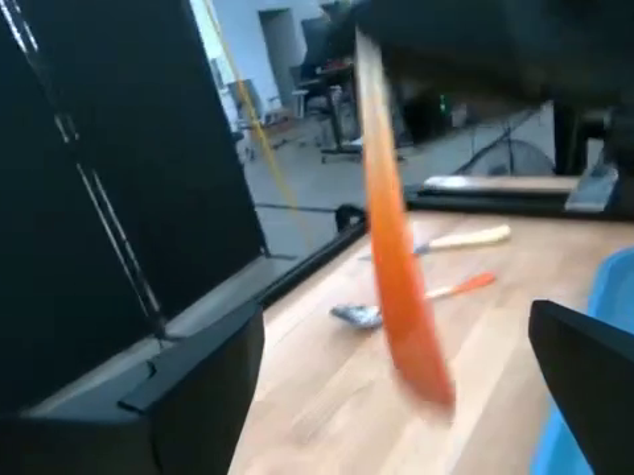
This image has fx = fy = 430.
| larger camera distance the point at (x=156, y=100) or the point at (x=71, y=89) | the point at (x=156, y=100) |
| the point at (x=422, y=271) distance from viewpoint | 0.6 m |
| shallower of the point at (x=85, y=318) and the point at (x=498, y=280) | the point at (x=498, y=280) |
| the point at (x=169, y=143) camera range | 2.3 m |
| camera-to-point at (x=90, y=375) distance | 2.0 m |
